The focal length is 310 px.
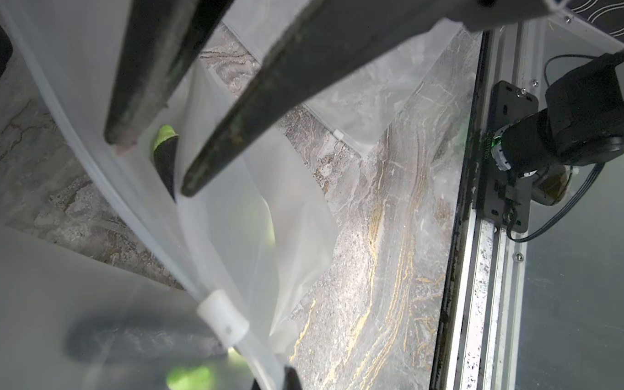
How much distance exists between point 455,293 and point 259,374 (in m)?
0.360

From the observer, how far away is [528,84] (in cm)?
50.1

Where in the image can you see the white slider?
[223,315]

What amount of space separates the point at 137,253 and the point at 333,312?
0.208 metres

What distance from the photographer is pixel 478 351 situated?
0.375 m

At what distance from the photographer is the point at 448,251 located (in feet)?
1.297

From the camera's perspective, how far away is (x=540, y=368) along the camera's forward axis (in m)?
0.399

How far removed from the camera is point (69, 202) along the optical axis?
0.872ft

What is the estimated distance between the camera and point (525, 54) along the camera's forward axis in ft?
1.693

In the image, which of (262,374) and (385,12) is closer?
(385,12)

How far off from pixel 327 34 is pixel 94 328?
307mm

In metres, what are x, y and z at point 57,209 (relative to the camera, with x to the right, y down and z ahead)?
(-0.237, 0.013, 0.261)

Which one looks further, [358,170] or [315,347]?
[358,170]

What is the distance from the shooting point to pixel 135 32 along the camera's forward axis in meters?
0.065

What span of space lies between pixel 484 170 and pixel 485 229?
0.072 m

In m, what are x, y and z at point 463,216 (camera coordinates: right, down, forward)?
(0.190, 0.027, 0.414)

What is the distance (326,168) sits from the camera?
1.195ft

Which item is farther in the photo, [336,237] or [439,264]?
[439,264]

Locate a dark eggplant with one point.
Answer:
[164,161]
